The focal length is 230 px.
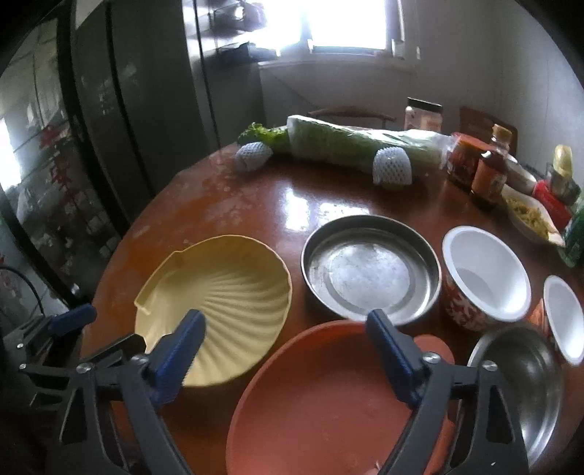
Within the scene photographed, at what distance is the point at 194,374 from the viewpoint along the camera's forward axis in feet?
0.450

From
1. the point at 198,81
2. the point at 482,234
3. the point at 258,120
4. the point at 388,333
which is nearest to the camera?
the point at 388,333

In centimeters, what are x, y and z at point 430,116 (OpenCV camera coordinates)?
(33.1, -31.1, 38.1)

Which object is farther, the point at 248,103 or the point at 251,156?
the point at 248,103

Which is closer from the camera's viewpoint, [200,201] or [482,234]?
[482,234]

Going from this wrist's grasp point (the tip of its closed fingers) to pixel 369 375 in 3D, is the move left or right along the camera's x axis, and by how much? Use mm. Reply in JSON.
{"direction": "right", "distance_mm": 58}

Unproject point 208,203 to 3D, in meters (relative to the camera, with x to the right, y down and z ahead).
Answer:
(-0.126, -0.073, 0.335)

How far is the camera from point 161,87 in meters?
0.624

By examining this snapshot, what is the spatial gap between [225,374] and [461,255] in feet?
0.802

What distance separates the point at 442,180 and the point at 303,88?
1.112 metres

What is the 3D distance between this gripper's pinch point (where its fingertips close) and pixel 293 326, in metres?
0.062

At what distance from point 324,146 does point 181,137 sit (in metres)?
0.722

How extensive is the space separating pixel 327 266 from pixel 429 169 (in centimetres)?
27.3

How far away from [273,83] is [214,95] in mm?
542

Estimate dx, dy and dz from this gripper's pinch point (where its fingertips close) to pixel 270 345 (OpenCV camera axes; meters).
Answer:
(-0.014, 0.030, 0.017)

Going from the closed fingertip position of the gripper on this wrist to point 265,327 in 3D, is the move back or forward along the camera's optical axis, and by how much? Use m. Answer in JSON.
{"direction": "forward", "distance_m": 0.038}

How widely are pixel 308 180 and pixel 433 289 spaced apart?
0.848 feet

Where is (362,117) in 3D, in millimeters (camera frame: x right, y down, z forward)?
(419, -749, 1066)

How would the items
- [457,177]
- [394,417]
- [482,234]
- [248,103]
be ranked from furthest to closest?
[248,103]
[457,177]
[482,234]
[394,417]

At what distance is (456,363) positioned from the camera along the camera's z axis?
0.443 feet

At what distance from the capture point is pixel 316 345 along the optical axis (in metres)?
0.147

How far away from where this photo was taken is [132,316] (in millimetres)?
194

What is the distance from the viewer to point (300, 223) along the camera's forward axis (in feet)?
0.919

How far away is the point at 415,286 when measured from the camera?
0.194 meters

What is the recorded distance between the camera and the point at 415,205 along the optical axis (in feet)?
0.964

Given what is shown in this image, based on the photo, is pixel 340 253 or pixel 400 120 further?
pixel 400 120

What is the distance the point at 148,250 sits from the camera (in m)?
0.268
